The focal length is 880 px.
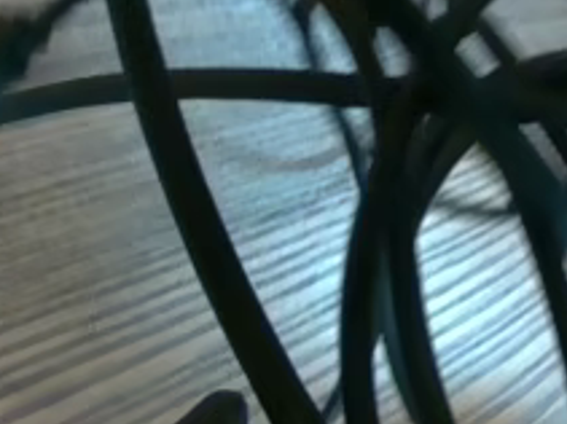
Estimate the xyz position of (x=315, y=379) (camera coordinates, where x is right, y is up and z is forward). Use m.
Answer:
(0.011, -0.053, 0.287)

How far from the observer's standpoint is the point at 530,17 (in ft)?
1.023

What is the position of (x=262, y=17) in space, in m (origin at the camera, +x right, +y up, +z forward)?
(-0.005, 0.053, 0.239)

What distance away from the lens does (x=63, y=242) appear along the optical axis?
0.725 ft

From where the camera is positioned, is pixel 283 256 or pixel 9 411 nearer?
pixel 9 411

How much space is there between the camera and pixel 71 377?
0.232 meters

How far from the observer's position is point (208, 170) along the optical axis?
24.2 cm

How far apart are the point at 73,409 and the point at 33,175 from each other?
0.062 m

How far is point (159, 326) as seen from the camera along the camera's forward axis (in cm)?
24.5

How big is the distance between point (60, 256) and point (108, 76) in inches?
1.75

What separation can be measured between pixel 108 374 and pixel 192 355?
2.5cm

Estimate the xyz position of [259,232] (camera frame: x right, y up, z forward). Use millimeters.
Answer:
(-6, -5, 257)

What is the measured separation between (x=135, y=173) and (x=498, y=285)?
16.9 cm

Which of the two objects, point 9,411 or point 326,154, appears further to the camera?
point 326,154

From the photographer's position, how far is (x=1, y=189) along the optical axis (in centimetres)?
20.8

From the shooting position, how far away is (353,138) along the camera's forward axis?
27.2cm

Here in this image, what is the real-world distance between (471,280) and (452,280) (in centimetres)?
1.3

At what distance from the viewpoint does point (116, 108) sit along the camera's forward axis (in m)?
0.220

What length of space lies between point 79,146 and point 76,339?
0.049 m

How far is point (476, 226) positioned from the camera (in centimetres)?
32.2
